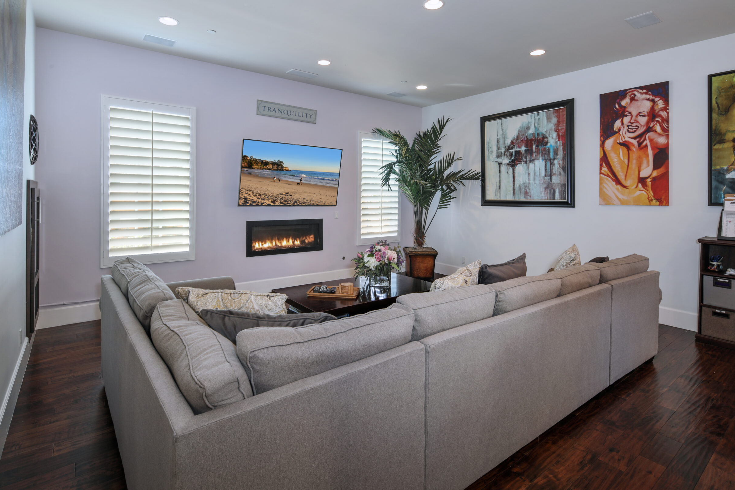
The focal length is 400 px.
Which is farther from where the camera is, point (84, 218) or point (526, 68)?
point (526, 68)

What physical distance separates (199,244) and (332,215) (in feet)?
6.13

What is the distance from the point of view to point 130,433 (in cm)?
150

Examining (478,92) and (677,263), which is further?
(478,92)

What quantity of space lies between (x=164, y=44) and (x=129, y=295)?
3155 millimetres

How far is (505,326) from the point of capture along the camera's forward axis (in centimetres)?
182

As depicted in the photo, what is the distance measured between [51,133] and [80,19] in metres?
1.06

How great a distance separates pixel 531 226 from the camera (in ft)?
17.4

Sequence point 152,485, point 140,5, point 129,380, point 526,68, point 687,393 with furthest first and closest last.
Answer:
point 526,68 > point 140,5 > point 687,393 > point 129,380 > point 152,485

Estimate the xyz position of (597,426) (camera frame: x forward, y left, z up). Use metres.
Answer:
(2.24, -1.27, -1.01)

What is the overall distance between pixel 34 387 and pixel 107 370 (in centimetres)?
82

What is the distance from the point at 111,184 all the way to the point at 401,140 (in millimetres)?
3713

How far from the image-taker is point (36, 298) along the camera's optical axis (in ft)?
11.8

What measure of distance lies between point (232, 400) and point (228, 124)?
4.28 meters

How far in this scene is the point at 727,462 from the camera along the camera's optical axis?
194cm

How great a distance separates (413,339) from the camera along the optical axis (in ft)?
5.31

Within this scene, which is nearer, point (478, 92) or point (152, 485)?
point (152, 485)

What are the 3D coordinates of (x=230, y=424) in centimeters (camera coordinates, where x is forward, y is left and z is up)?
(104, 35, -46)

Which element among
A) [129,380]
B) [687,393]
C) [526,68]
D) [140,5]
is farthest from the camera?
[526,68]

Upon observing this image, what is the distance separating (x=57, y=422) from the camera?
88.8 inches

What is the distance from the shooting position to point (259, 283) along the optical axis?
514 centimetres

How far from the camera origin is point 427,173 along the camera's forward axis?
611cm

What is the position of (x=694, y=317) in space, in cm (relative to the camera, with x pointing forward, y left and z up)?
(393, -318, -70)
